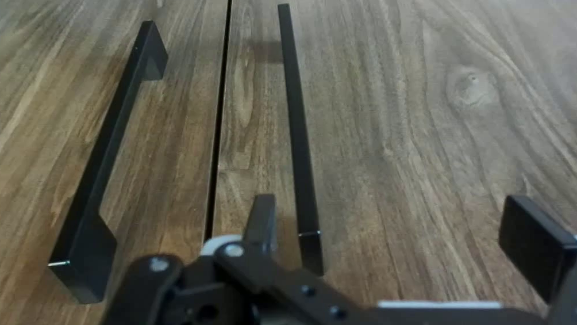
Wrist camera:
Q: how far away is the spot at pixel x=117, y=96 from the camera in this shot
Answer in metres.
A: Relative to the camera, the spot at pixel x=117, y=96 sits at a depth of 0.266 m.
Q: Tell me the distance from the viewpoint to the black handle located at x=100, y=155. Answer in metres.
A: The distance between the camera and the black handle located at x=100, y=155 comes out to 0.228 m.
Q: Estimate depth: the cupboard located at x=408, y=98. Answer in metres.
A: Looking through the camera, the cupboard located at x=408, y=98 is about 0.288 m away.
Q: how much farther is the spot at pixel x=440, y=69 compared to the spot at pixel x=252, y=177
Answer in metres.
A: The difference in camera distance, the spot at pixel x=440, y=69 minus the spot at pixel x=252, y=177, is 0.056 m.
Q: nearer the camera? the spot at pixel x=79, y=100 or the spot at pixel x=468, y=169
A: Of the spot at pixel x=79, y=100 and the spot at pixel x=468, y=169, nearest the camera position is the spot at pixel x=468, y=169.
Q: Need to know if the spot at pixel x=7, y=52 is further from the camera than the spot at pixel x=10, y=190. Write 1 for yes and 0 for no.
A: 1
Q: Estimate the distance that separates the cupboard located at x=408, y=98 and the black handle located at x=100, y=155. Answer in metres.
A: The actual distance between the cupboard located at x=408, y=98 and the black handle located at x=100, y=155 is close to 0.196 m.
